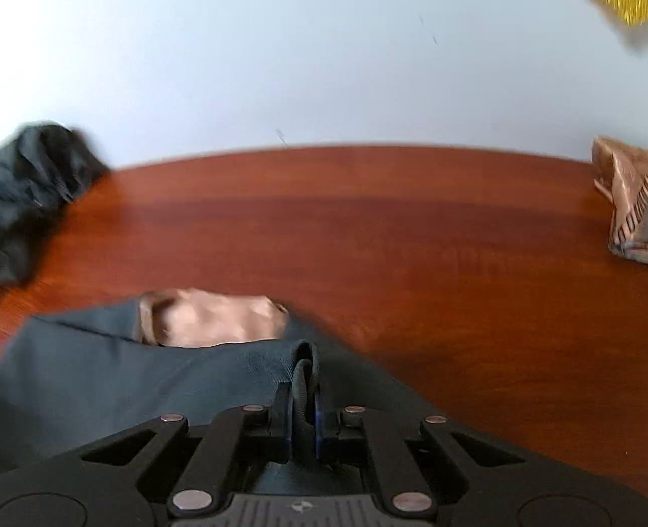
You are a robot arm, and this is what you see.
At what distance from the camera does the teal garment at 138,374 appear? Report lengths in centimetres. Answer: approximately 23.4 centimetres
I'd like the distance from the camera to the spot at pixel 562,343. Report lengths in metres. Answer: approximately 0.241 metres
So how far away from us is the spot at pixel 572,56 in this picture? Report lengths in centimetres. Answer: approximately 27.9 centimetres
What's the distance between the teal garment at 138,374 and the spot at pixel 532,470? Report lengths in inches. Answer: approximately 9.8 inches
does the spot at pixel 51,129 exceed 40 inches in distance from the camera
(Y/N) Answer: N
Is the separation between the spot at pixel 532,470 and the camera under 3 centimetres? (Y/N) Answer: N
